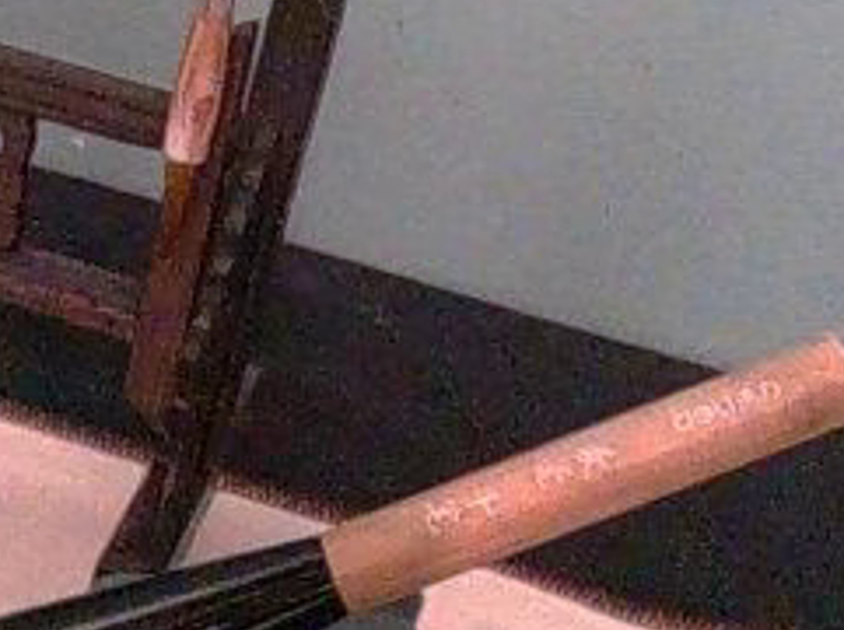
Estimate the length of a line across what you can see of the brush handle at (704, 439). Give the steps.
Real span: about 1.3 cm
Opposite edges: (685, 389), (718, 474)
Apparent span = sqrt((718 - 685)^2 + (474 - 389)^2) = 91 px
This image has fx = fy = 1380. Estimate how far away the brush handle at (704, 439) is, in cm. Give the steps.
Distance from the camera = focal length * real span / apparent span = 1380 * 1.3 / 91 = 19.7 cm
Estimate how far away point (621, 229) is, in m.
0.469
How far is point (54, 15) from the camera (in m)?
0.482
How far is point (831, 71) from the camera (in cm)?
43.4
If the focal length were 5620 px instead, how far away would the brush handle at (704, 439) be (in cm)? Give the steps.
Distance from the camera = focal length * real span / apparent span = 5620 * 1.3 / 91 = 80.3 cm
